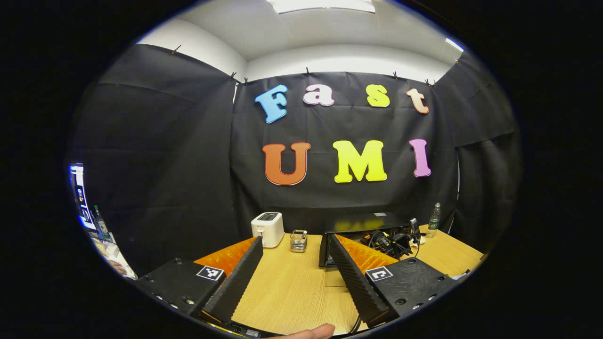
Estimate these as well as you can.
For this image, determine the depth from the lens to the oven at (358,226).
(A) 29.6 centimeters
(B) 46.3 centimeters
B
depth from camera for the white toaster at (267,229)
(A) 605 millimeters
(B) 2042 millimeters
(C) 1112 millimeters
A
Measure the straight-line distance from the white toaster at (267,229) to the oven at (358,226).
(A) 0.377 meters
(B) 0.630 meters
A
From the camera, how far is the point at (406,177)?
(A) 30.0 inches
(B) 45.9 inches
A
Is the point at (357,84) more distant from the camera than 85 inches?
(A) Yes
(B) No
B
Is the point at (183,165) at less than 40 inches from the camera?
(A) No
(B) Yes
B
